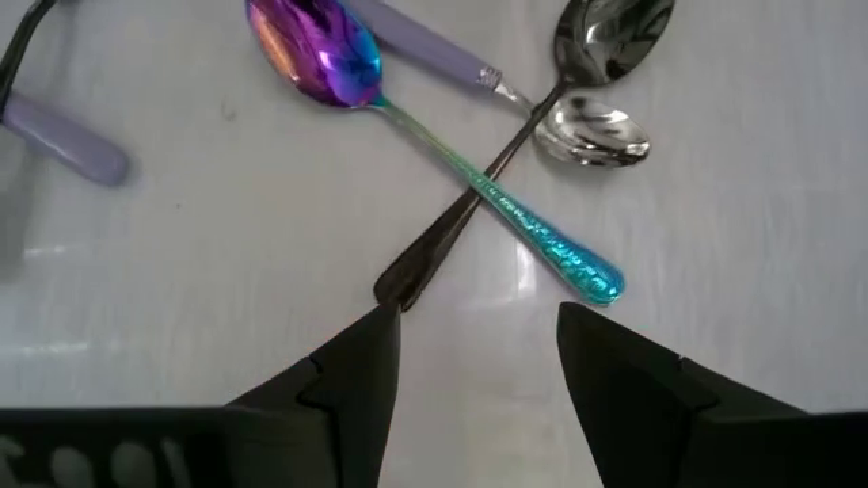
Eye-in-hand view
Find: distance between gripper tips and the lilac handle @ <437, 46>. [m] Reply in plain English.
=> About 0.150 m straight-line.
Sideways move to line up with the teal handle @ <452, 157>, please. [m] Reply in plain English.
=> Maybe 0.006 m to the left.
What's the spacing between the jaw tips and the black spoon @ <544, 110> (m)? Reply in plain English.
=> It's 0.131 m.
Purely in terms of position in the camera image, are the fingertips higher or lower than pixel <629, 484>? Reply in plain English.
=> In the camera image, the fingertips appear higher than pixel <629, 484>.
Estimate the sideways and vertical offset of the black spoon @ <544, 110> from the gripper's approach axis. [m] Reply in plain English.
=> Move 0.037 m to the right and 0.043 m up.
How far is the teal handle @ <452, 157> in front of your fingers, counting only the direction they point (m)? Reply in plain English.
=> 0.102 m from the fingertips.
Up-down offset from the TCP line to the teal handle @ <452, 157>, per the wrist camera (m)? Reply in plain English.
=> A correction of 0.024 m up.
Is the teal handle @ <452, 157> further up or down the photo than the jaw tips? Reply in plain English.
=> In the photo, the teal handle @ <452, 157> appears further up.
